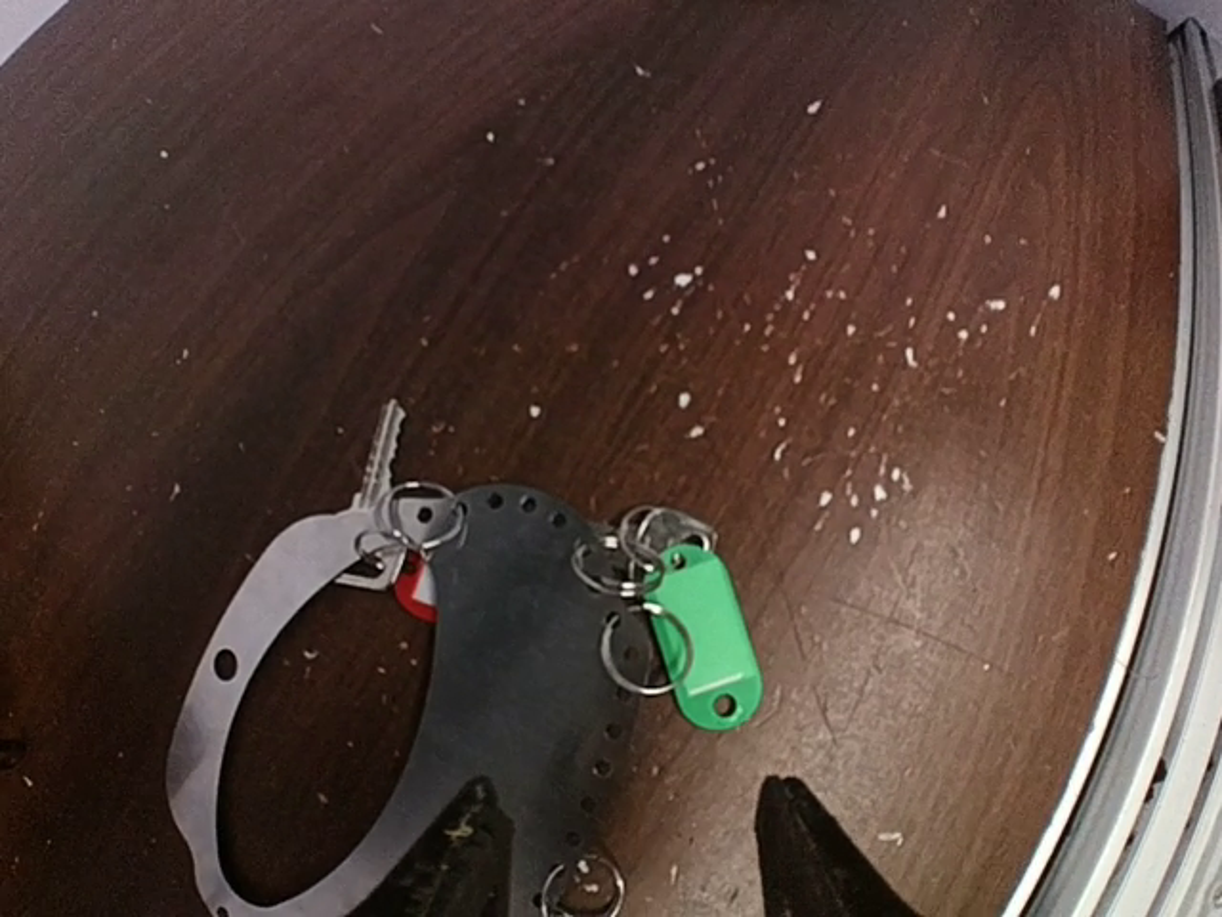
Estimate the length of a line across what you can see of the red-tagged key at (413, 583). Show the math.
Real size ≈ 1.7 cm
Edges: (412, 554), (416, 617)
Size in pixels = √((416 − 412)² + (617 − 554)²) = 63 px
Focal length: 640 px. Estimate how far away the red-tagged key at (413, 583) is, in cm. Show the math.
Distance from the camera = focal length × real size ÷ size in pixels = 640 × 1.7 ÷ 63 = 17.3 cm
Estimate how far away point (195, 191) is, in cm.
19.7
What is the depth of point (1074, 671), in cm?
16.2
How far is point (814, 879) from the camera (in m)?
0.070
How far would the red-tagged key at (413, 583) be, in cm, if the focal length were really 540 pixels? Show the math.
Distance from the camera = focal length × real size ÷ size in pixels = 540 × 1.7 ÷ 63 = 14.6 cm
